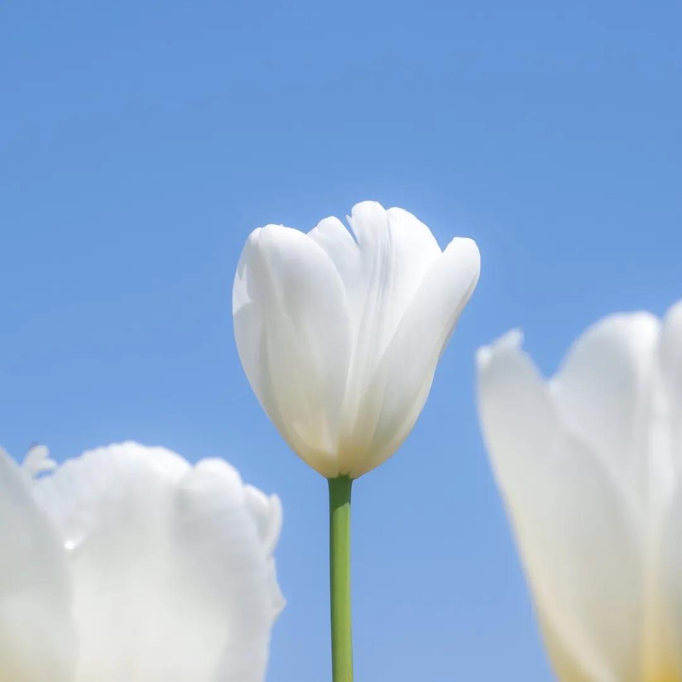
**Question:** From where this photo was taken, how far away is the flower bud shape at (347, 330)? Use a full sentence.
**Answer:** In this image, the depth of the flower bud shape at (347, 330) is roughly 459 mm.

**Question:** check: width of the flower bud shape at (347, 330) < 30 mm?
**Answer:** No.

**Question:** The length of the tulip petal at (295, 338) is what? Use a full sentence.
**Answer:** Tip to tip, the tulip petal at (295, 338) measures about 59 mm.

